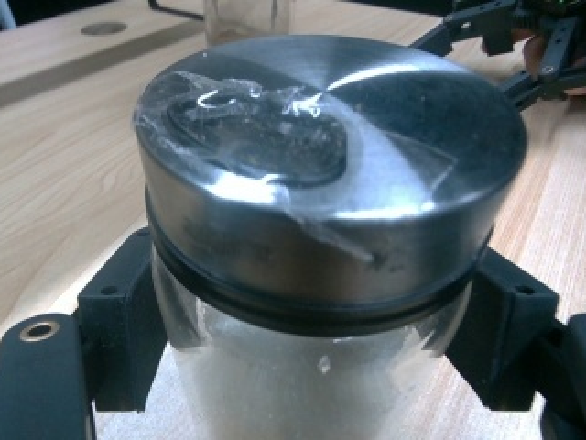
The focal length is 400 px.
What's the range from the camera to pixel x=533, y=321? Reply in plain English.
Pixel x=533, y=321 sits about 7.4 centimetres away.
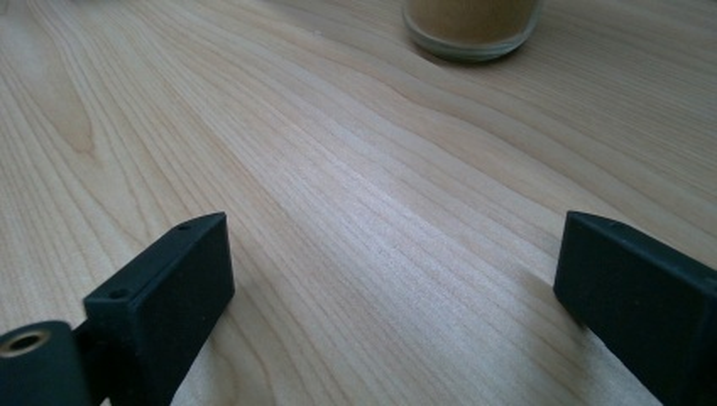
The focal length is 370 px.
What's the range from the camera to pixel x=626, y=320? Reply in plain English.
Pixel x=626, y=320 sits about 7.3 centimetres away.
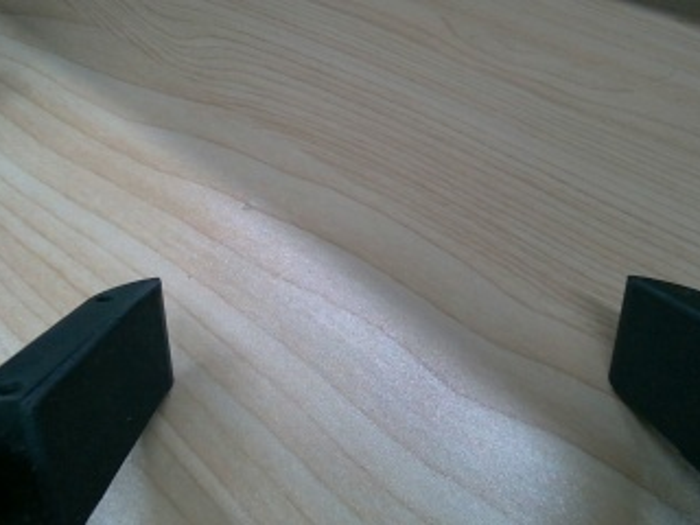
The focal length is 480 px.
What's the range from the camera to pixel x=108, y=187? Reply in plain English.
Pixel x=108, y=187 sits about 15.2 centimetres away.
